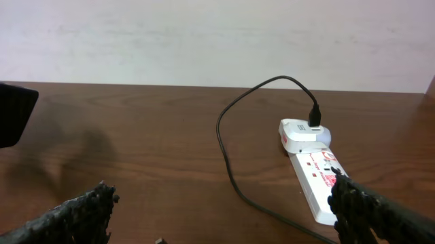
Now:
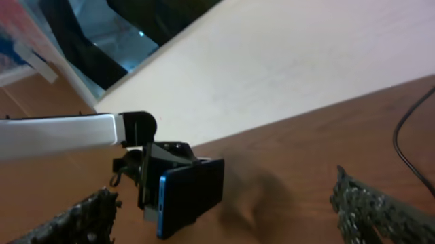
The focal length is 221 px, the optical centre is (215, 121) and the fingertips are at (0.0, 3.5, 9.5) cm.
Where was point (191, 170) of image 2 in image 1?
out of view
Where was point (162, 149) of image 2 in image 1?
out of view
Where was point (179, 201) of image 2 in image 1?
out of view
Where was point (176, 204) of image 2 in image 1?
out of view
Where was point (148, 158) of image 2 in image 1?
out of view
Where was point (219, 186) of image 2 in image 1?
[20, 124]
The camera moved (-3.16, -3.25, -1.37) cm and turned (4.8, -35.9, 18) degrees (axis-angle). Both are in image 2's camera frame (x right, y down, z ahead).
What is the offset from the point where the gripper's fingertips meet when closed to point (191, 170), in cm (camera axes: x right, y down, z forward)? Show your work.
Match in image 1: out of view, so can't triangulate
Depth by eye ≈ 27.8 cm
Right of the camera = (x − centre x) × depth / focal length = (191 − 215) × 27.8 / 221 = -3.0 cm
Down from the camera = (y − centre y) × depth / focal length = (170 − 121) × 27.8 / 221 = 6.2 cm
From the fingertips = (right, down, depth) − fingertips = (-3.0, 6.2, 27.8) − (0.0, 3.5, 9.5) = (-3.0, 2.7, 18.3) cm
Would the fingertips close on that exact spot? no
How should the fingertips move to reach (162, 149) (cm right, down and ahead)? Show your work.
Match in image 1: out of view, so can't triangulate
Depth by eye ≈ 31.8 cm
Right of the camera = (x − centre x) × depth / focal length = (162 − 215) × 31.8 / 221 = -7.6 cm
Down from the camera = (y − centre y) × depth / focal length = (149 − 121) × 31.8 / 221 = 4.0 cm
From the fingertips = (right, down, depth) − fingertips = (-7.6, 4.0, 31.8) − (0.0, 3.5, 9.5) = (-7.6, 0.5, 22.3) cm
Would the fingertips close on that exact spot? no
